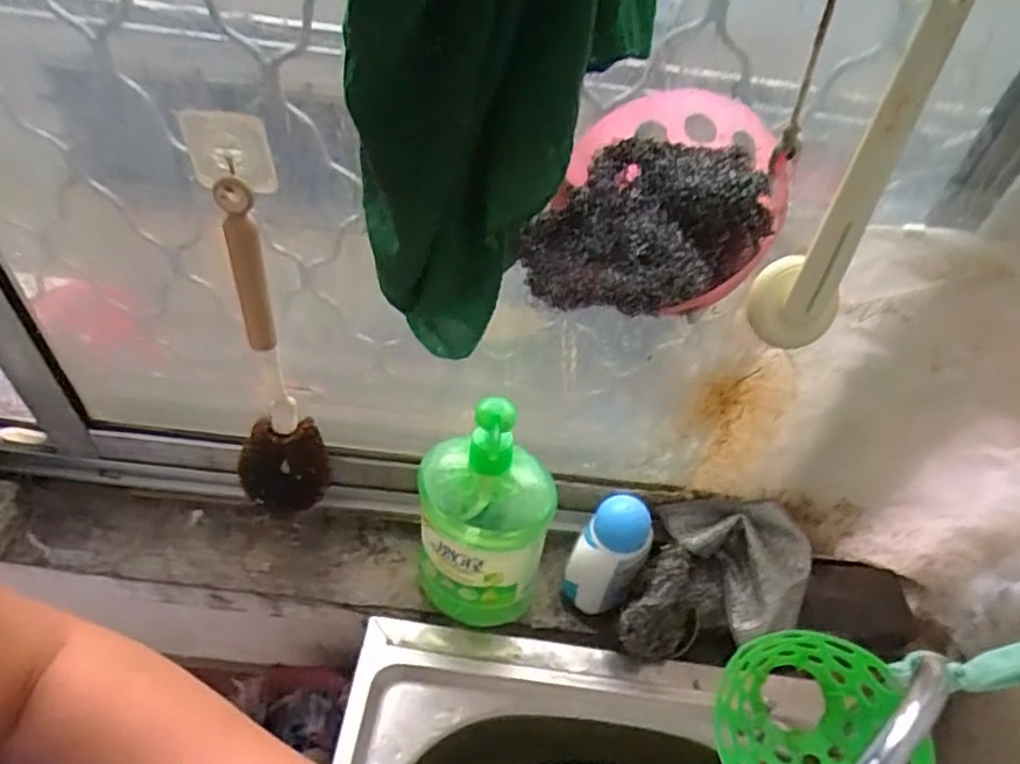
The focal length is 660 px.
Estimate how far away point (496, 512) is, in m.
0.540
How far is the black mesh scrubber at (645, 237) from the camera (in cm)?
35.0
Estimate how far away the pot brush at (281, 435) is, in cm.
55.1
